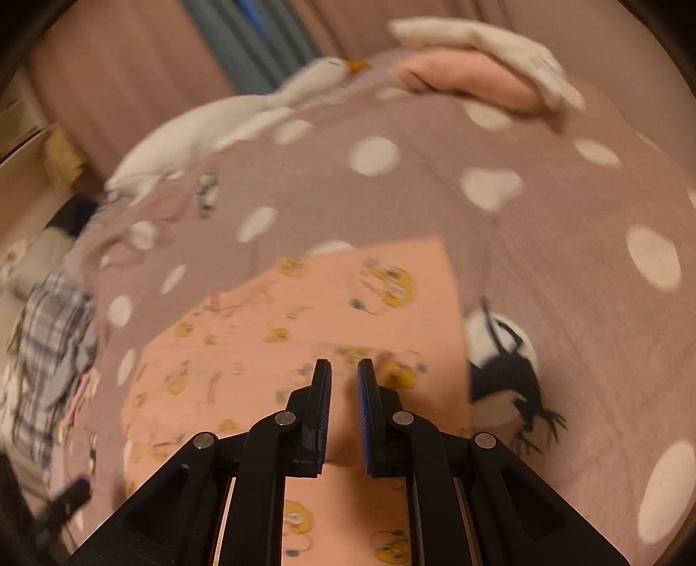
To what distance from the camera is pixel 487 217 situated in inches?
8.33

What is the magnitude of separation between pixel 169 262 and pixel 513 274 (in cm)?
56.1

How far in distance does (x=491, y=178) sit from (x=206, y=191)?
47.5cm

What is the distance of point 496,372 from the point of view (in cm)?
14.3

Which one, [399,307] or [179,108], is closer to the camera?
[399,307]

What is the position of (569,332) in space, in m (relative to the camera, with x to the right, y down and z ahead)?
(0.146, 0.022, 0.132)

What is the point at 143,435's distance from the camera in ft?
0.733

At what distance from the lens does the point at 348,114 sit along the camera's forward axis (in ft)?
1.227

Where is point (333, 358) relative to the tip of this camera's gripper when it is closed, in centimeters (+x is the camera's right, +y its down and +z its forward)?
(-1.1, 0.6, 6.4)

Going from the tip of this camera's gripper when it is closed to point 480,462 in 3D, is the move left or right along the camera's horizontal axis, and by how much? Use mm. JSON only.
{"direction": "right", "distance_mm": 34}

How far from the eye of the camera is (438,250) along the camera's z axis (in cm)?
20.9

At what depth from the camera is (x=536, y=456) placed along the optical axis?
0.338 feet

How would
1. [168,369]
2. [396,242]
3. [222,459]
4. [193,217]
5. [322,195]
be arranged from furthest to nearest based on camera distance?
[193,217] > [322,195] > [168,369] > [396,242] > [222,459]

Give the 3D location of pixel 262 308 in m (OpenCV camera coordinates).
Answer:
(-0.085, 0.009, 0.260)

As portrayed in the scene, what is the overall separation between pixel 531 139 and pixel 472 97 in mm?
116

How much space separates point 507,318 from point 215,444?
175 mm

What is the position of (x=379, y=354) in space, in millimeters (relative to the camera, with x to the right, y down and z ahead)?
(21, 37, 177)

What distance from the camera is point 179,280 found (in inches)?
15.95

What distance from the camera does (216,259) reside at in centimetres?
38.0

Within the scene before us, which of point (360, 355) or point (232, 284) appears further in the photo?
point (232, 284)

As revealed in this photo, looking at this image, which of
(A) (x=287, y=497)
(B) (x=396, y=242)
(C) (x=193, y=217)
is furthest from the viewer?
(C) (x=193, y=217)

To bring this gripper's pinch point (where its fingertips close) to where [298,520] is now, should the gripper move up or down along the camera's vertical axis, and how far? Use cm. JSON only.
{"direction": "down", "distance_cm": 10.6}

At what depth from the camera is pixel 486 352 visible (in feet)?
0.500

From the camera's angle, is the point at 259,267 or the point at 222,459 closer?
the point at 222,459

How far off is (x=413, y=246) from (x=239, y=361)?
190mm

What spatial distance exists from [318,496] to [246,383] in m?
0.115

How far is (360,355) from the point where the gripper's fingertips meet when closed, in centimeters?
5.5
